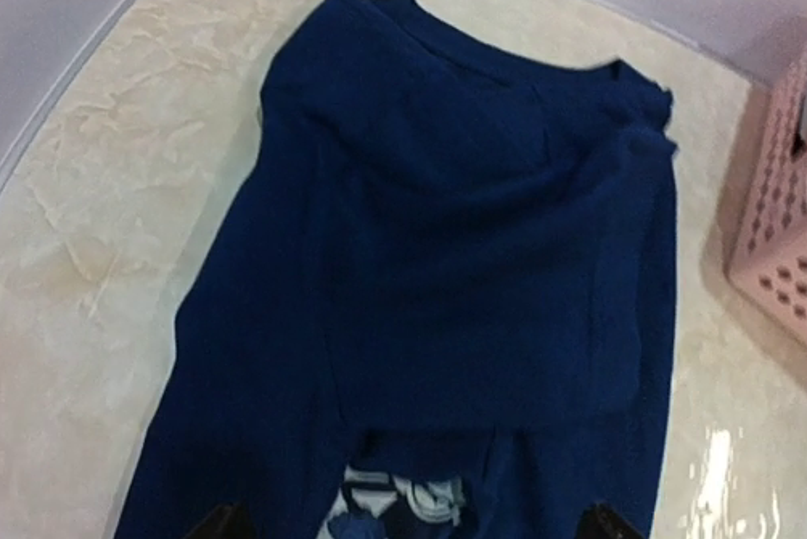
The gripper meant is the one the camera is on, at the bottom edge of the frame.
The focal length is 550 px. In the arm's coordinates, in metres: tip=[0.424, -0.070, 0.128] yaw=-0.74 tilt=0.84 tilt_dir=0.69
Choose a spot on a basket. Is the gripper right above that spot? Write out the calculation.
Basket: pixel (790, 266)
Where the gripper would land: (366, 501)
Gap right in the picture ≈ 0.201 m
Gap up in the picture ≈ 0.097 m
Picture right, in the arm's axes = (cos(yaw), sin(yaw)) = (cos(-0.74), sin(-0.74)) = (0.738, -0.674)
Picture up, in the arm's axes = (-sin(yaw), cos(yaw)) = (0.674, 0.738)
Move = gap right * picture right + gap up * picture up = 0.201 * (0.738, -0.674) + 0.097 * (0.674, 0.738) = (0.214, -0.064) m
Goal = tip + move = (0.424, -0.070) + (0.214, -0.064) = (0.638, -0.134) m
Length of the move = sqrt(0.214^2 + (-0.064)^2) = 0.223 m
Lined up (within 0.02 m)? 0.223 >= 0.02, so no
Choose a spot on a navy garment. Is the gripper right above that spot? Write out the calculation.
Navy garment: pixel (433, 293)
Where the gripper would land: (366, 501)
Gap right in the picture ≈ 0.025 m
Gap up in the picture ≈ 0.087 m
Picture right, in the arm's axes = (cos(yaw), sin(yaw)) = (cos(-0.74), sin(-0.74)) = (0.738, -0.674)
Picture up, in the arm's axes = (-sin(yaw), cos(yaw)) = (0.674, 0.738)
Move = gap right * picture right + gap up * picture up = 0.025 * (0.738, -0.674) + 0.087 * (0.674, 0.738) = (0.077, 0.047) m
Goal = tip + move = (0.424, -0.070) + (0.077, 0.047) = (0.501, -0.023) m
Length of the move = sqrt(0.077^2 + 0.047^2) = 0.090 m
Lined up (within 0.02 m)? 0.090 >= 0.02, so no
